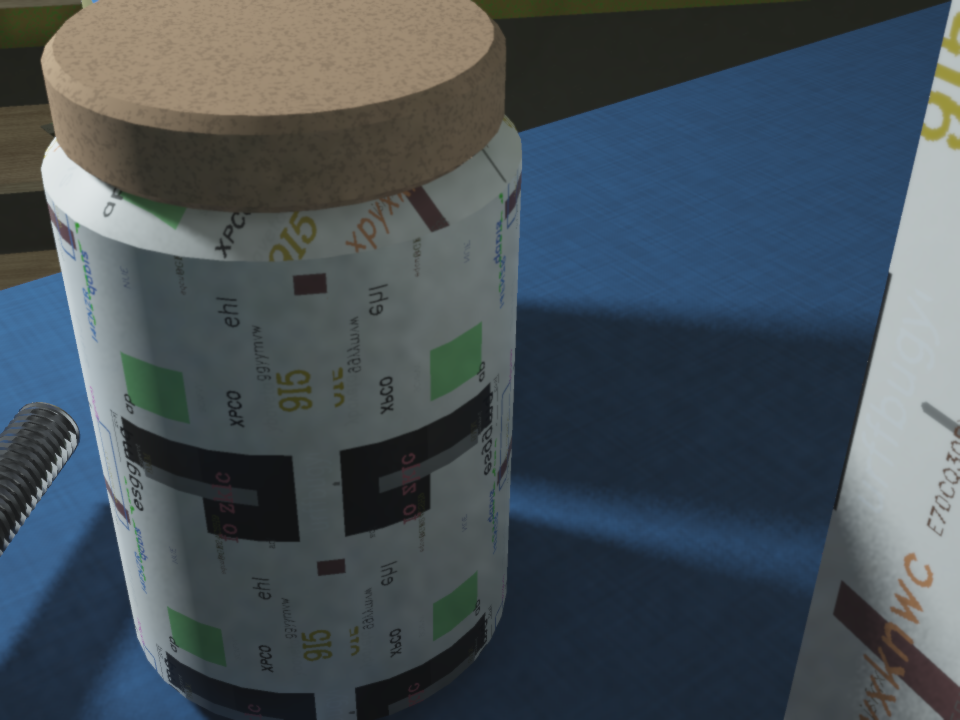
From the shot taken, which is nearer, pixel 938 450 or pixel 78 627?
pixel 938 450

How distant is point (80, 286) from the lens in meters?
0.192

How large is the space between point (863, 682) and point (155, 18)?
0.150 metres

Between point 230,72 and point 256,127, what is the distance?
18mm

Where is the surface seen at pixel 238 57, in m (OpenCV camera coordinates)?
(-0.037, -0.046, 0.185)

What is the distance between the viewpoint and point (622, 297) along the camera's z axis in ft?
1.230

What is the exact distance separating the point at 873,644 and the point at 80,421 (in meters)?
0.221

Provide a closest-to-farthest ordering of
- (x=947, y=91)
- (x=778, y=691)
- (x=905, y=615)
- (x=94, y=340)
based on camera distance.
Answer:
(x=947, y=91) → (x=905, y=615) → (x=94, y=340) → (x=778, y=691)

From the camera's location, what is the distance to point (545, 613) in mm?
265

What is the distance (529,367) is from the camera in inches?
13.49

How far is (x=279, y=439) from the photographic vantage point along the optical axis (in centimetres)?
19.2

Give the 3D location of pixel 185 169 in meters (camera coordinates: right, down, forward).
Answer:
(-0.041, -0.027, 0.170)

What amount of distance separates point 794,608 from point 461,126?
0.143 m

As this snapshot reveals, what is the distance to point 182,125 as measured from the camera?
6.57 inches

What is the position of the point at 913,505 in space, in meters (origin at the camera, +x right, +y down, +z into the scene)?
(0.055, 0.018, 0.154)

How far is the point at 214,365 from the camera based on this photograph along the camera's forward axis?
185mm

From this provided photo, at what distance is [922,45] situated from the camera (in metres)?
0.564

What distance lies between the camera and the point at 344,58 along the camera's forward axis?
0.185 m

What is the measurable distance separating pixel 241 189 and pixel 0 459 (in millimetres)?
126

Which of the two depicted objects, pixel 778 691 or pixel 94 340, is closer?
pixel 94 340

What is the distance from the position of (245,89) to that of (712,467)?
0.573ft

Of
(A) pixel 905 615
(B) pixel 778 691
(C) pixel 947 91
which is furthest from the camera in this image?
(B) pixel 778 691

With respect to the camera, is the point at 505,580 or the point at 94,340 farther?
the point at 505,580
